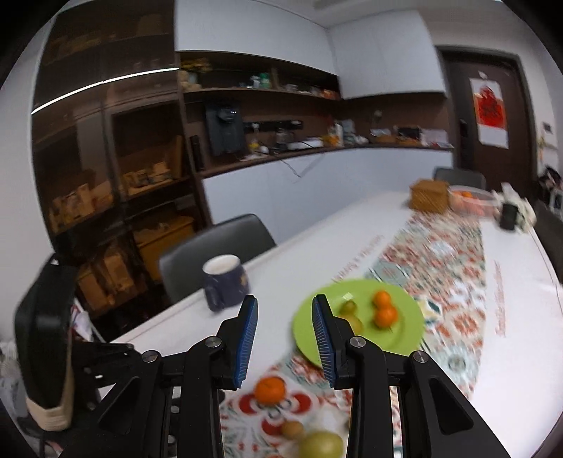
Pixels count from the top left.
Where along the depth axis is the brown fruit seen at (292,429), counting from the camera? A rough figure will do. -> 176 mm
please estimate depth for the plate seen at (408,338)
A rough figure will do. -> 264 mm
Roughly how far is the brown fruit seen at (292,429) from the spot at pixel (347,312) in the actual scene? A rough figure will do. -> 215 mm
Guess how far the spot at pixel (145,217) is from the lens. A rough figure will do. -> 1165 mm
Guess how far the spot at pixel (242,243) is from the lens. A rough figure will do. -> 653 mm
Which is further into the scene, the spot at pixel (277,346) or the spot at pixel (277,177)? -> The spot at pixel (277,177)
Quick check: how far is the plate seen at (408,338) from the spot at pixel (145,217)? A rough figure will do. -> 1428 mm
